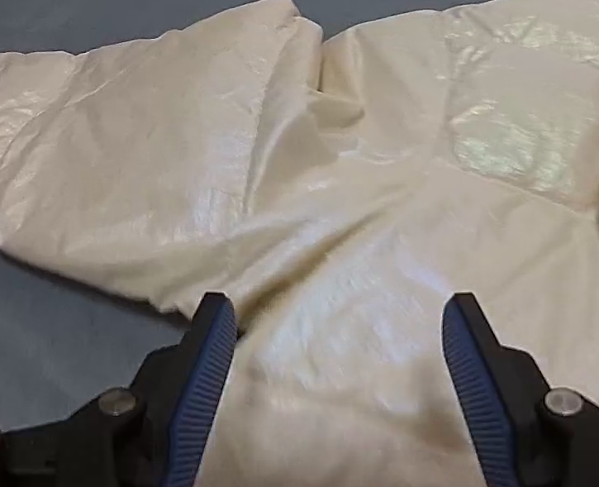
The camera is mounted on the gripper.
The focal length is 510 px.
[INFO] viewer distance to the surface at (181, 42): 26.7 centimetres
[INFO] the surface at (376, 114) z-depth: 22.6 centimetres
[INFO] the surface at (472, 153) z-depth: 21.6 centimetres
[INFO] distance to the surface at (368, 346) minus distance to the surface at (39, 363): -4.5 centimetres
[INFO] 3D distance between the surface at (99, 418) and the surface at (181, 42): 24.0 centimetres
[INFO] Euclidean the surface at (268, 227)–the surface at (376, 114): 7.5 centimetres
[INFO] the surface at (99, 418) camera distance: 7.7 centimetres
